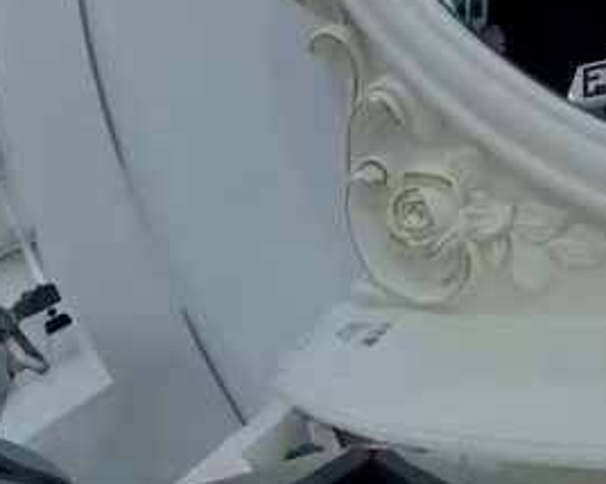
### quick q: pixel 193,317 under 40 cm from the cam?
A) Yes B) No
B

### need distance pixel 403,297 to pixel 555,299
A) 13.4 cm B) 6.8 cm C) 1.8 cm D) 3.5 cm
A

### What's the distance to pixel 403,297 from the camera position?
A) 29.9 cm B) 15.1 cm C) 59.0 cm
A

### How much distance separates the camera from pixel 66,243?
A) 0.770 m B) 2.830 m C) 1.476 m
A

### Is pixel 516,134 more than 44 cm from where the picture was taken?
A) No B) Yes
A

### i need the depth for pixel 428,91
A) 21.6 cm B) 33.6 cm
A

